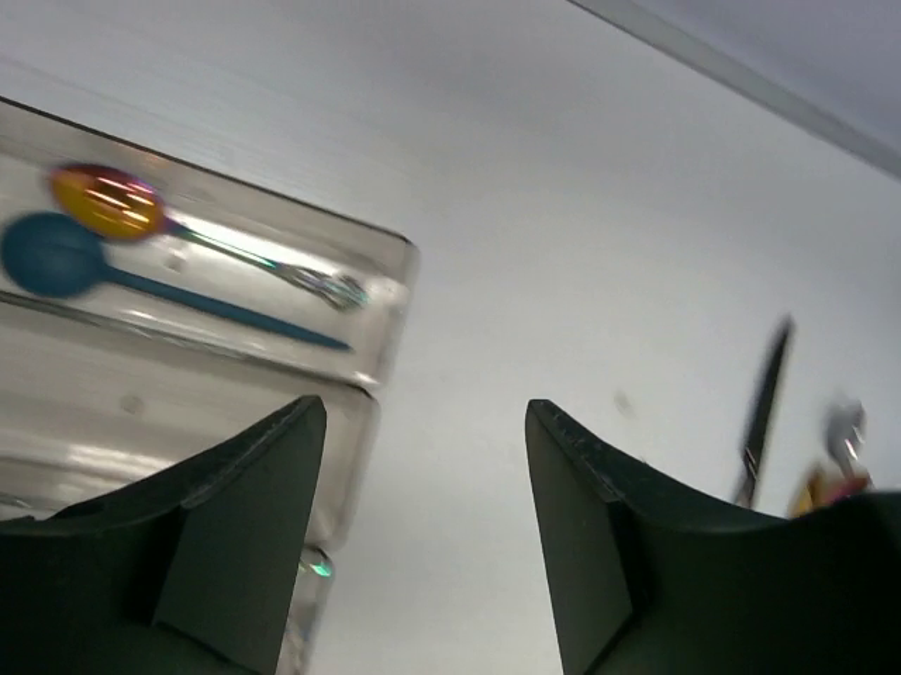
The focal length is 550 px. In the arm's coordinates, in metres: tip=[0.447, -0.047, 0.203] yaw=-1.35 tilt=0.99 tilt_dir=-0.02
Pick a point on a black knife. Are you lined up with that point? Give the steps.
Black knife: at (758, 425)
Where the gripper would land if it went straight down: (326, 395)
Offset right in the picture: about 0.327 m
Offset up in the picture: about -0.023 m
Picture right, in the arm's axes = (cos(yaw), sin(yaw)) = (cos(-1.35), sin(-1.35)) = (0.219, -0.976)
Picture up, in the arm's axes = (-sin(yaw), cos(yaw)) = (0.976, 0.219)
Move = offset right * picture right + offset up * picture up = 0.327 * (0.219, -0.976) + (-0.023) * (0.976, 0.219) = (0.049, -0.324) m
Target = tip + move = (0.447, -0.047) + (0.049, -0.324) = (0.496, -0.371) m
Distance to move = sqrt(0.049^2 + (-0.324)^2) = 0.328 m
Lined up (within 0.02 m)? 0.328 >= 0.02, so no
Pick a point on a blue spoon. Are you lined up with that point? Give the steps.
Blue spoon: at (51, 256)
Where the gripper would land if it went straight down: (326, 395)
Offset right in the picture: about -0.141 m
Offset up in the picture: about 0.071 m
Picture right, in the arm's axes = (cos(yaw), sin(yaw)) = (cos(-1.35), sin(-1.35)) = (0.219, -0.976)
Picture up, in the arm's axes = (-sin(yaw), cos(yaw)) = (0.976, 0.219)
Move = offset right * picture right + offset up * picture up = -0.141 * (0.219, -0.976) + 0.071 * (0.976, 0.219) = (0.038, 0.153) m
Target = tip + move = (0.447, -0.047) + (0.038, 0.153) = (0.485, 0.106) m
Distance to move = sqrt(0.038^2 + 0.153^2) = 0.158 m
Lined up (within 0.02 m)? 0.158 >= 0.02, so no
